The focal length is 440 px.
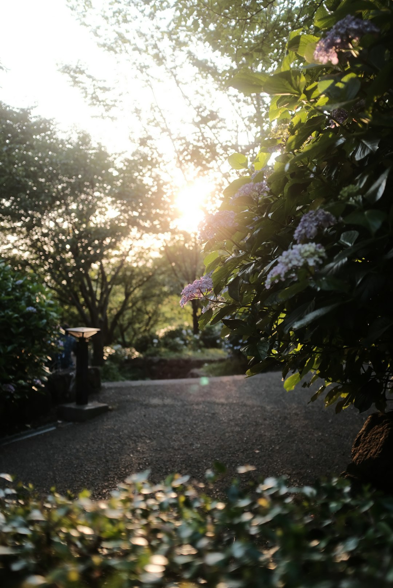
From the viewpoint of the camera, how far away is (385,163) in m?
1.54

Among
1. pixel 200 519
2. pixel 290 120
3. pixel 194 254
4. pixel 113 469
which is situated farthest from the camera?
pixel 194 254

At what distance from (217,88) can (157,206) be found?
3990mm

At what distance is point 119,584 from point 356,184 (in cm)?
144

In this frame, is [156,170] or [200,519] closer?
[200,519]

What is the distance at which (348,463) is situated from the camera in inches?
130

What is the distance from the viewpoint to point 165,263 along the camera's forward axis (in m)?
15.5

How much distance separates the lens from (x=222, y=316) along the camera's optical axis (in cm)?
201

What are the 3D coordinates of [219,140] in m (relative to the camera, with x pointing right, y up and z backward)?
(0.42, 2.83, -8.09)

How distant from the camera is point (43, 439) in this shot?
15.9 feet

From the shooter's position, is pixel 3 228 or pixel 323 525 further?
pixel 3 228

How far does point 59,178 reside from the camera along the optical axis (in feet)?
34.4

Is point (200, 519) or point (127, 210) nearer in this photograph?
point (200, 519)

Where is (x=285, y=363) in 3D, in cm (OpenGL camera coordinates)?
(44, -35, -219)

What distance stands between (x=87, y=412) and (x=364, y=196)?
504cm

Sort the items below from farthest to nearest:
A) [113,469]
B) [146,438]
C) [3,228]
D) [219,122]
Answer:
[3,228]
[219,122]
[146,438]
[113,469]

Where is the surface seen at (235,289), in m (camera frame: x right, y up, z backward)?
(0.17, 0.02, -1.87)

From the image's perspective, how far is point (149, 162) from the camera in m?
10.8

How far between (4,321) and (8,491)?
400 centimetres

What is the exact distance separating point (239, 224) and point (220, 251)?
0.17 m

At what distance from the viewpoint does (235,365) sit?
392 inches

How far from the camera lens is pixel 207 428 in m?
4.74

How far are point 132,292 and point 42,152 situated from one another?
5.74m
